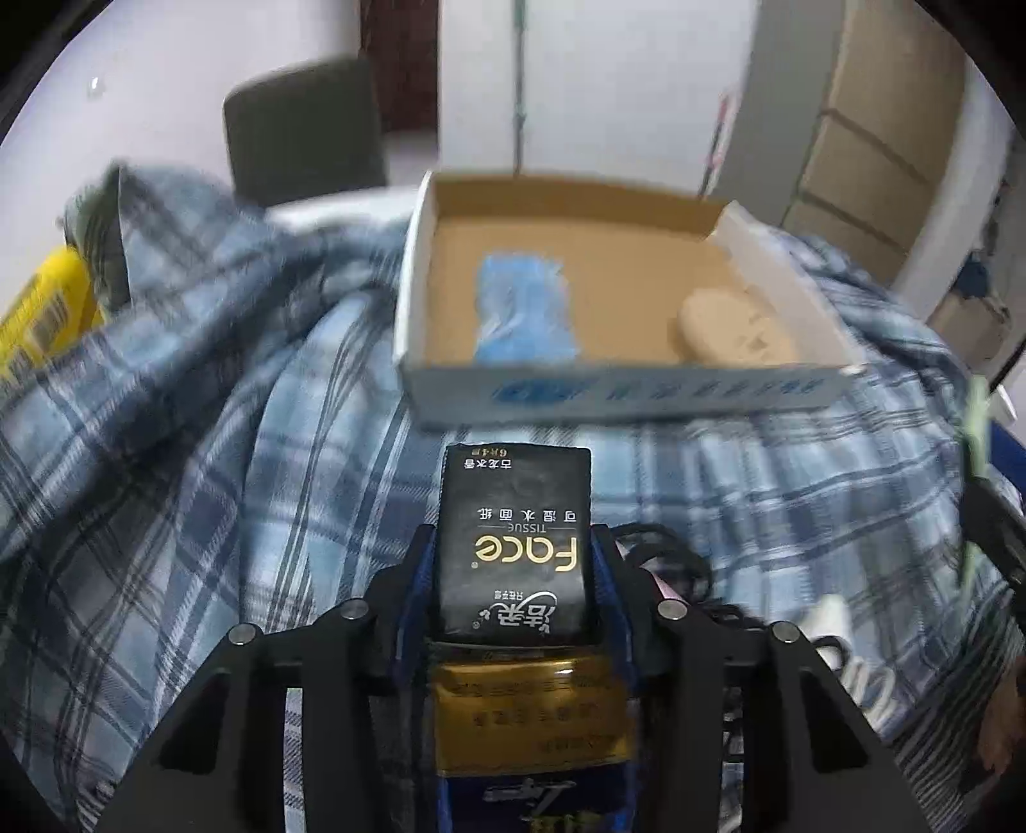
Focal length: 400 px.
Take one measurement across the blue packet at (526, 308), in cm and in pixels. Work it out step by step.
Real size ≈ 4.2 cm
Endpoints: (476, 308), (569, 308)
Apparent size = 569 - 476 = 93 px
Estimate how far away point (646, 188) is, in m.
0.24
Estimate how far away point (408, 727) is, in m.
0.09
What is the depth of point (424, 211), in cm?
19.5
